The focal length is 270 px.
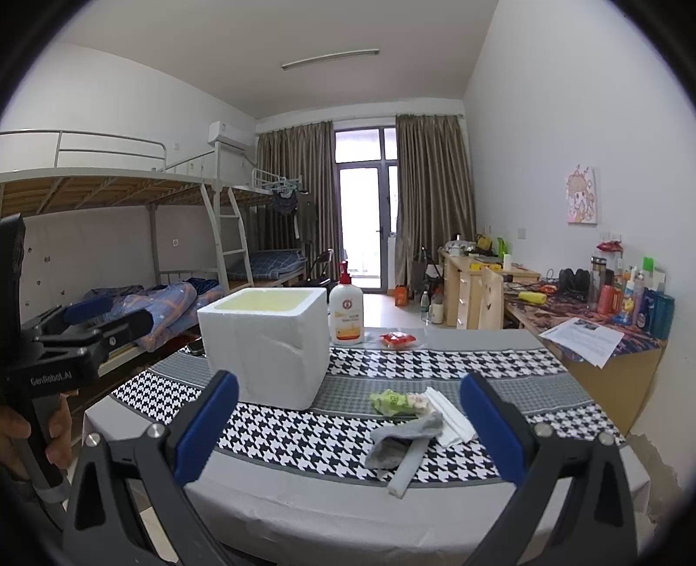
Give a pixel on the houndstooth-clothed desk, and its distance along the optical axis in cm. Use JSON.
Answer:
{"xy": [304, 435], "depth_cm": 33.0}

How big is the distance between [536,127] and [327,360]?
200.8 cm

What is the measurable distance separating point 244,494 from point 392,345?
0.436 metres

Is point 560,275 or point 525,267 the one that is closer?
point 560,275

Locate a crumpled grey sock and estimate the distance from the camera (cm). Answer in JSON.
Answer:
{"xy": [406, 434], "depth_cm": 27.1}

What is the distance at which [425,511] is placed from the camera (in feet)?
0.657

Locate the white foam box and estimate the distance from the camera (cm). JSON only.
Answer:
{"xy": [265, 344], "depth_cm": 35.9}

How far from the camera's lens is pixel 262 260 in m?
3.520

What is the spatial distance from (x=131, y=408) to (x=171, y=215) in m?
2.842

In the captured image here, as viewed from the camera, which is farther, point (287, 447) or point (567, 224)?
point (567, 224)

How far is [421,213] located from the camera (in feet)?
11.429

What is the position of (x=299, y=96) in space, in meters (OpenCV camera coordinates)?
(-0.735, -2.958, 3.090)

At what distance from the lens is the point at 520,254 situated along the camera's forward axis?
1.876 metres

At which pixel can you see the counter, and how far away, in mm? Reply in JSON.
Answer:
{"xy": [500, 352], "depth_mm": 530}

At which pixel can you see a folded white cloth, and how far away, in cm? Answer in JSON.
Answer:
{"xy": [448, 414], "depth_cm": 33.3}

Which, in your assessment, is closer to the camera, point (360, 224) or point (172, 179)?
point (172, 179)

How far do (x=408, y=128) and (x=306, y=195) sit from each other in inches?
71.53

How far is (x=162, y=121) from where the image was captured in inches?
75.08

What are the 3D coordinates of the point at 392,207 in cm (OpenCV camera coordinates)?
(64.8, -130.9, 375.6)

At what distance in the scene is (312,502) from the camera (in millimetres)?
220

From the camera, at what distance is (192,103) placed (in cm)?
225.5

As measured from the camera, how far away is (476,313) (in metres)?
1.690
